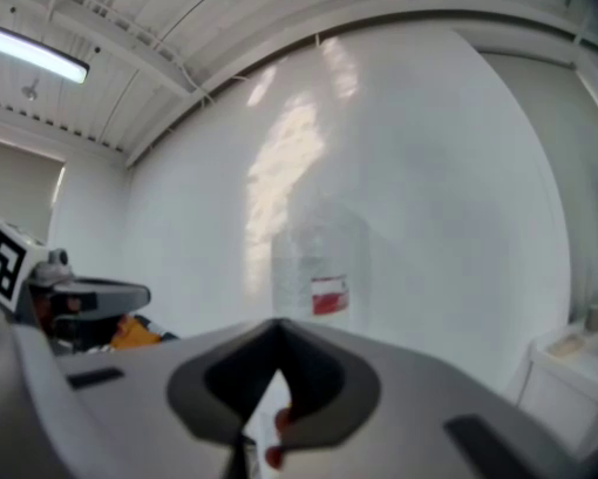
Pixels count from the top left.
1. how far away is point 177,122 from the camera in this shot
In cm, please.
152.1
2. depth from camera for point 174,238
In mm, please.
1195
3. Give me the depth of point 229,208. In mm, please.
972
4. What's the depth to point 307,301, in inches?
18.0
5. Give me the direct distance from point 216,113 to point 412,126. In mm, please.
1453
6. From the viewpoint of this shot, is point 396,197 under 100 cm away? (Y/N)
Y
